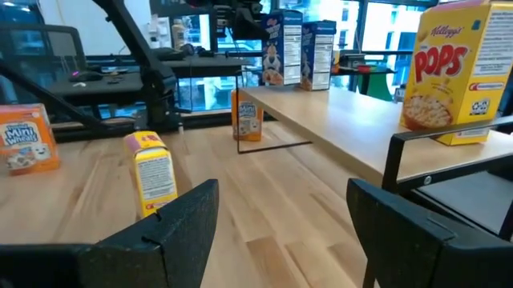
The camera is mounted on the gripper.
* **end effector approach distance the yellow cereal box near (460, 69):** 14.0 centimeters
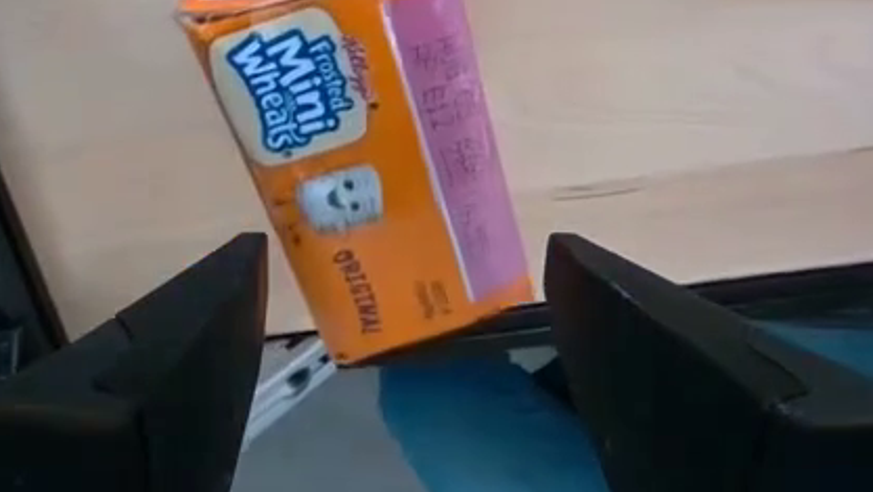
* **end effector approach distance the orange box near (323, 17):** 0.7 centimeters
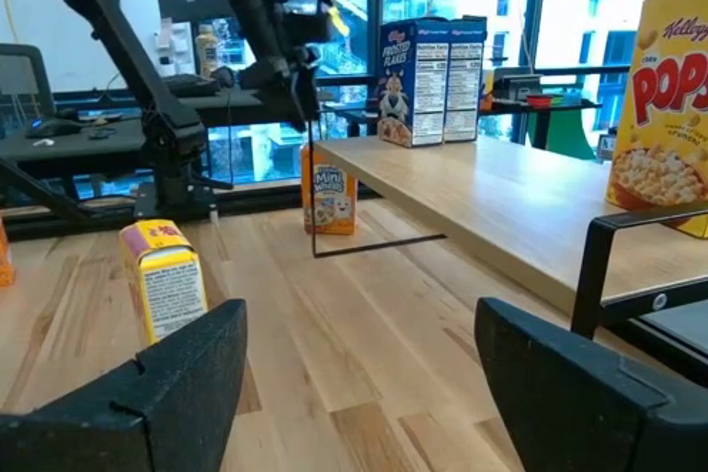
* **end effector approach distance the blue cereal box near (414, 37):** 38.6 centimeters
